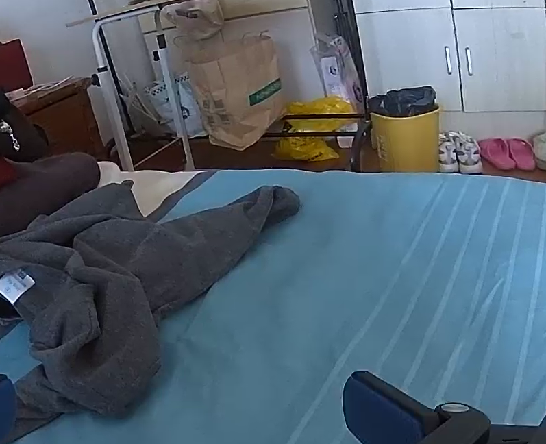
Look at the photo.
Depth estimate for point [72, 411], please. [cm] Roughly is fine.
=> 31 centimeters
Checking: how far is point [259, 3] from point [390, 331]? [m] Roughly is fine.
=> 1.75 meters
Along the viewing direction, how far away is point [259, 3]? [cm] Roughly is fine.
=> 184 centimeters
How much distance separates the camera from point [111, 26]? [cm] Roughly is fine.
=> 186 centimeters
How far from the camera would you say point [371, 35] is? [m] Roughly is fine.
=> 1.67 meters
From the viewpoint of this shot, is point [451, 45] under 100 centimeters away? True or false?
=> false
